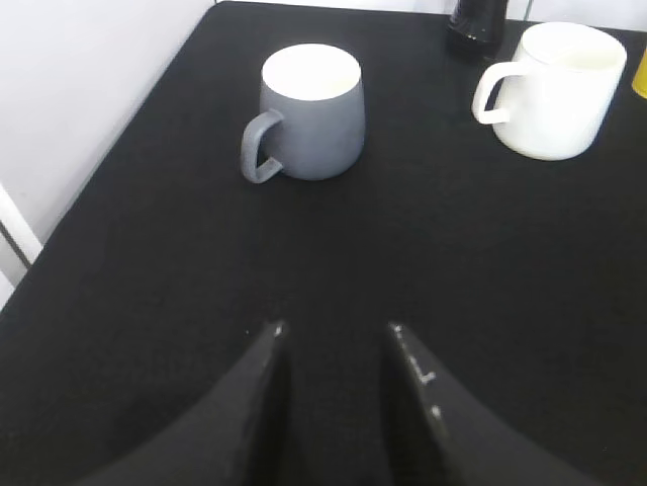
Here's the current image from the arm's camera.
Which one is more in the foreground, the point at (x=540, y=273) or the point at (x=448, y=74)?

the point at (x=540, y=273)

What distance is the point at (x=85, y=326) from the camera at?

32.7 centimeters

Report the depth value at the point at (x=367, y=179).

42.1 centimeters

